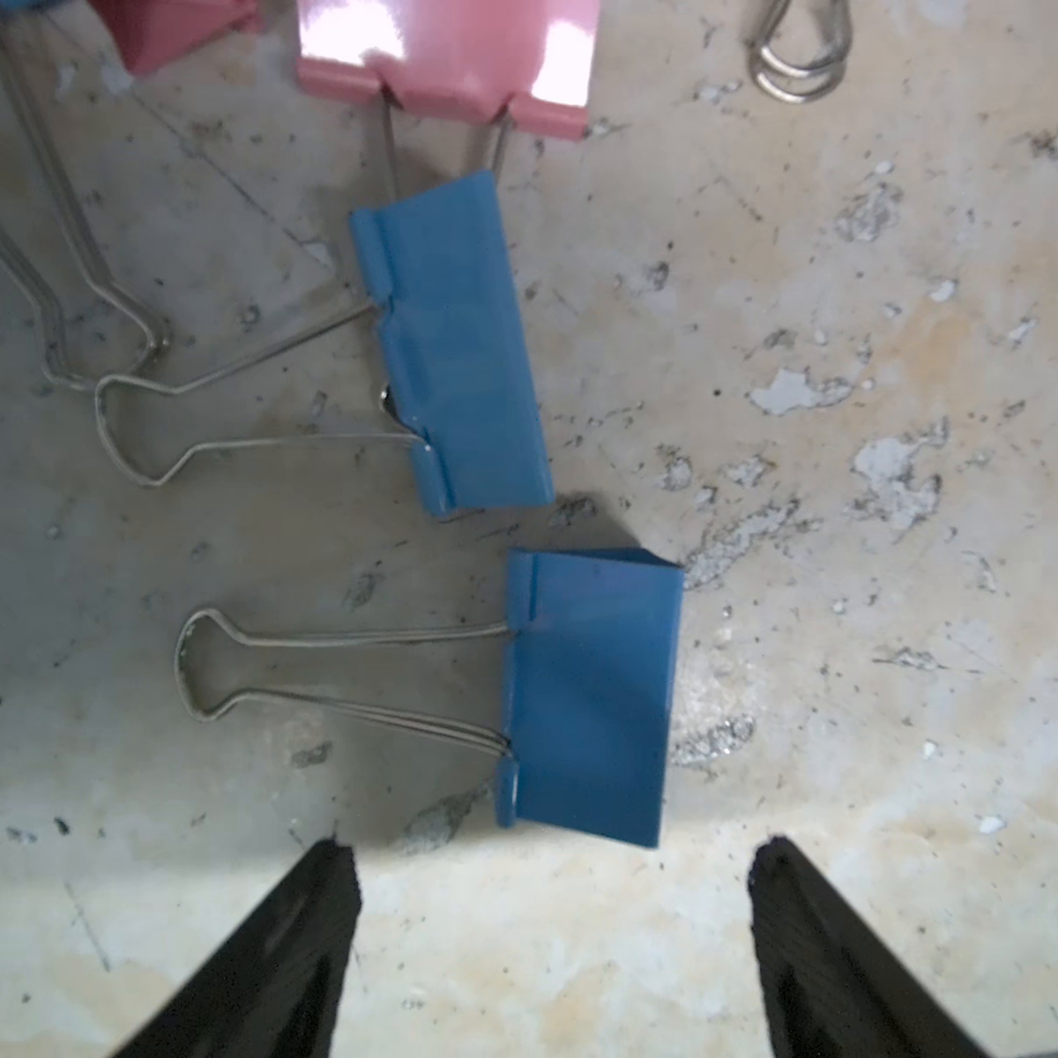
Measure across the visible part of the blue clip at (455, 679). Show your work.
True span ≈ 9.8 cm
Edge pixels: (174, 653), (670, 700)
Apparent span = √((670 − 174)² + (700 − 653)²) = 498 px
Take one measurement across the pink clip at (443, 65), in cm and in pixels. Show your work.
True span ≈ 5.0 cm
Edge pixels: (297, 62), (591, 70)
Apparent span = √((591 − 297)² + (70 − 62)²) = 294 px
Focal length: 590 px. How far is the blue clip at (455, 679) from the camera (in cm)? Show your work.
Depth = focal length × true span ÷ apparent span = 590 × 9.8 ÷ 498 = 11.6 cm
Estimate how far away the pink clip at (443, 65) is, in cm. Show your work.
Depth = focal length × true span ÷ apparent span = 590 × 5.0 ÷ 294 = 10.0 cm
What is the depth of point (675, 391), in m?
0.127
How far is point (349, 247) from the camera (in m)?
0.114
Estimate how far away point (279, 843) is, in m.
0.125
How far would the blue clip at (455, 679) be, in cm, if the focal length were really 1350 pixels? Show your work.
Depth = focal length × true span ÷ apparent span = 1350 × 9.8 ÷ 498 = 26.6 cm
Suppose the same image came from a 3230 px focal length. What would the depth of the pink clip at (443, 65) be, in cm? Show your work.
Depth = focal length × true span ÷ apparent span = 3230 × 5.0 ÷ 294 = 54.9 cm
